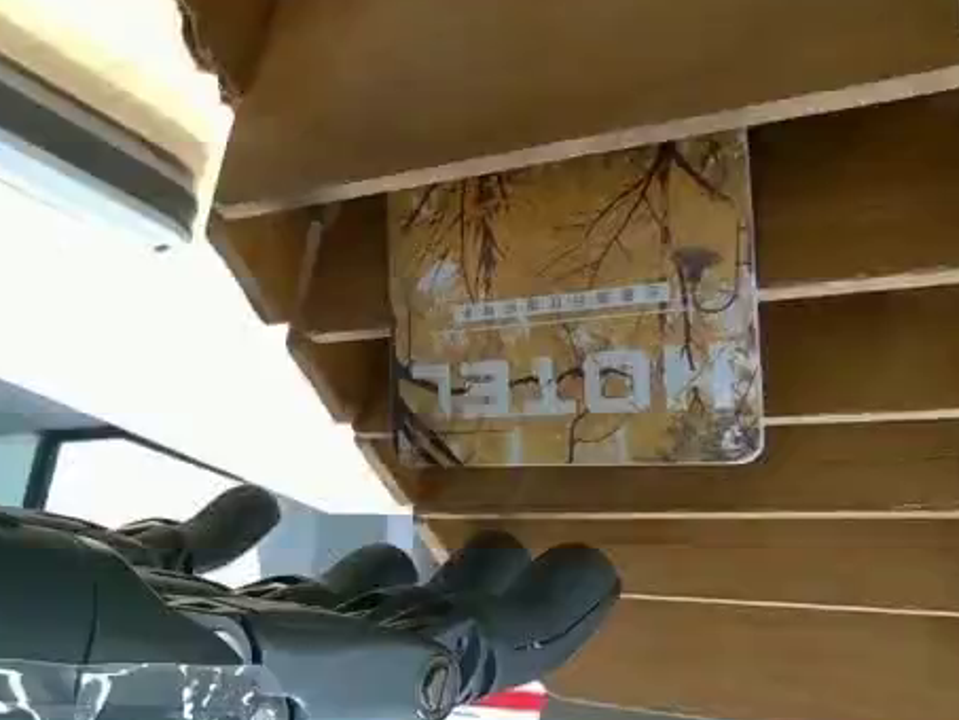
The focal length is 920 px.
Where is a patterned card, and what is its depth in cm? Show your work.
Location: (574, 297)
Edge pixels: (392, 306), (754, 298)
Apparent size = sqrt((754 - 392)^2 + (306 - 298)^2) = 362 px
True size: about 5.2 cm
Distance from the camera = focal length * true size / apparent size = 920 * 5.2 / 362 = 13.2 cm
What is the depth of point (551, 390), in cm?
12.5
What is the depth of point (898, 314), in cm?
12.6
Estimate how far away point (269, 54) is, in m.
0.15
